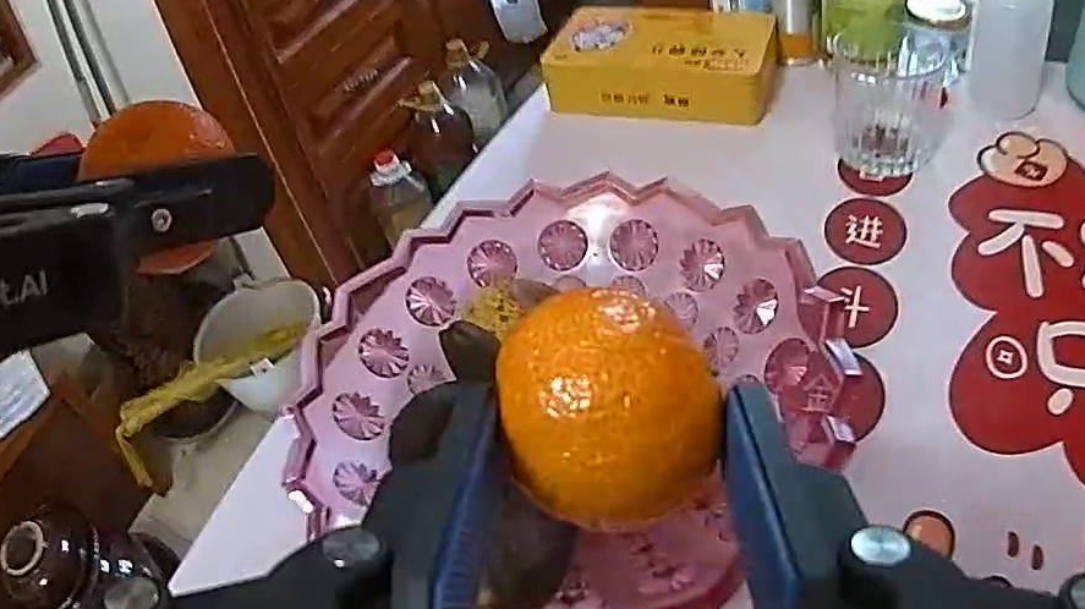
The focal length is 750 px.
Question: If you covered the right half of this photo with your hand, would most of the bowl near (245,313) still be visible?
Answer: yes

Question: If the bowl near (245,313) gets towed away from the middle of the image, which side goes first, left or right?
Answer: left

